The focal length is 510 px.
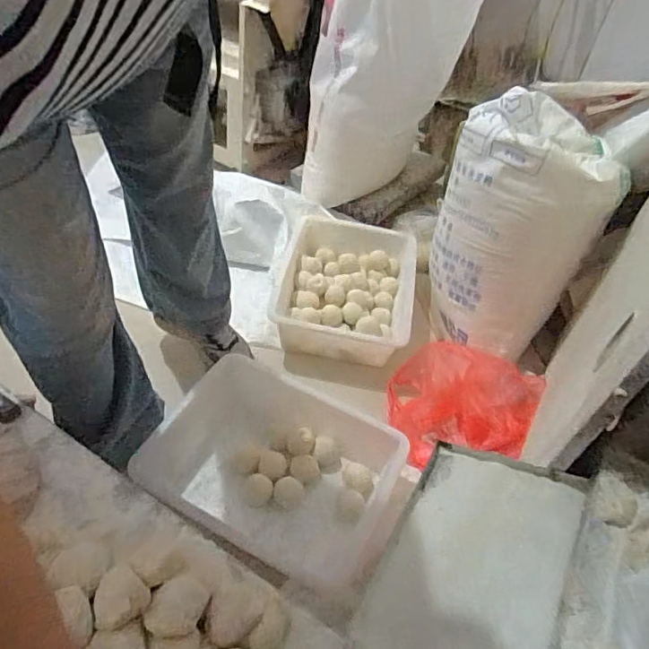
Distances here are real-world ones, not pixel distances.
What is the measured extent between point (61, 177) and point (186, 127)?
197mm

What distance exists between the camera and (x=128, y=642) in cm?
46.3

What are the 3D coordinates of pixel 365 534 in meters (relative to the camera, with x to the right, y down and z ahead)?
(0.071, 0.368, 0.894)

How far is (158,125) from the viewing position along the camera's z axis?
2.222ft

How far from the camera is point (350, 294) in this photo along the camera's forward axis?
49.55 inches

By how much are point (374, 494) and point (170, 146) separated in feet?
2.21

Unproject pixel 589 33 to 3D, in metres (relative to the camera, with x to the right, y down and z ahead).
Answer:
(0.721, -0.791, 1.391)

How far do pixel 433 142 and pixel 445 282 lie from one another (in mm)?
783

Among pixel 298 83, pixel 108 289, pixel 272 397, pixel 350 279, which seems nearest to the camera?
pixel 108 289

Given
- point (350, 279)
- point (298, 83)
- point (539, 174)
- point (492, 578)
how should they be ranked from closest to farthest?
1. point (492, 578)
2. point (539, 174)
3. point (350, 279)
4. point (298, 83)

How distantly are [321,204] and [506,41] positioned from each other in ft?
2.43

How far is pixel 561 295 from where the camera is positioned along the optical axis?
1.16 m

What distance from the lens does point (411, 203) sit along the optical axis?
165.8 cm

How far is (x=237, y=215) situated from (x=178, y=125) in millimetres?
658

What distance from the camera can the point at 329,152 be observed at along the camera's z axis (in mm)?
1349

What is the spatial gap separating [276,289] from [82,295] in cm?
61.5

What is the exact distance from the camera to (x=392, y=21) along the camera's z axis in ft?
3.81

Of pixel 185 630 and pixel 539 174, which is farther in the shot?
pixel 539 174

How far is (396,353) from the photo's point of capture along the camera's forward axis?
1.21m

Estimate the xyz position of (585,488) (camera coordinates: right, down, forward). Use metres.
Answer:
(0.328, 0.207, 0.642)

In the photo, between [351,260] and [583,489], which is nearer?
[583,489]

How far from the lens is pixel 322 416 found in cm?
105.6
